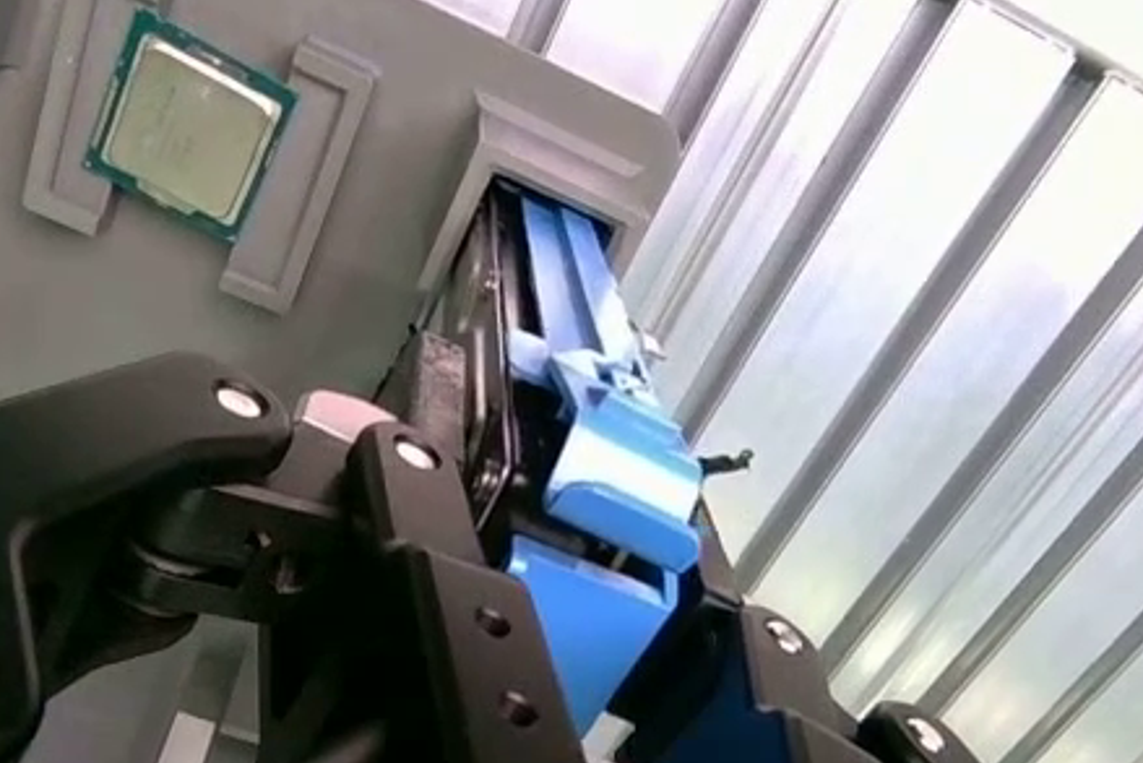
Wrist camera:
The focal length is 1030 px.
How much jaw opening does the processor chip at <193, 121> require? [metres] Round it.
approximately 0.04 m
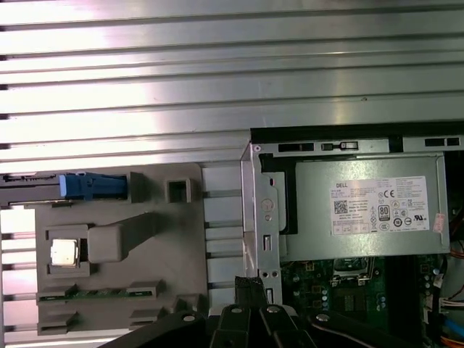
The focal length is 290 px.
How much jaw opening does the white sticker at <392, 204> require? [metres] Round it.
approximately 0.04 m
